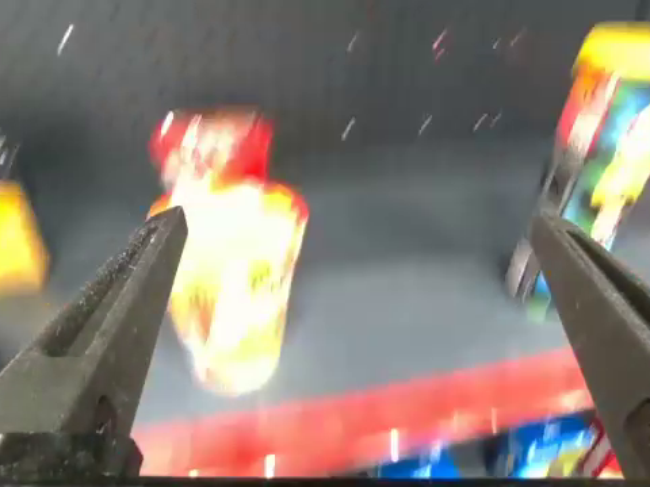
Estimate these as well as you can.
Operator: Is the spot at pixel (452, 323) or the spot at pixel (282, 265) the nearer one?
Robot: The nearer one is the spot at pixel (282, 265).
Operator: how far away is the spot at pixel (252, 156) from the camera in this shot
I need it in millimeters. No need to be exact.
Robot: Maybe 391 millimeters.
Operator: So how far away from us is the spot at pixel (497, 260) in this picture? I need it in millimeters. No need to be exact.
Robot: 432 millimeters, roughly.
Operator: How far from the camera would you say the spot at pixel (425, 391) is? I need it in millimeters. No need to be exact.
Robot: Roughly 315 millimeters.
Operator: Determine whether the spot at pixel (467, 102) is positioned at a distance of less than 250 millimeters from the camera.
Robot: nope
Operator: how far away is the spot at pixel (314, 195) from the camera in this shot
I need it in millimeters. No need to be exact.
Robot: Roughly 487 millimeters.
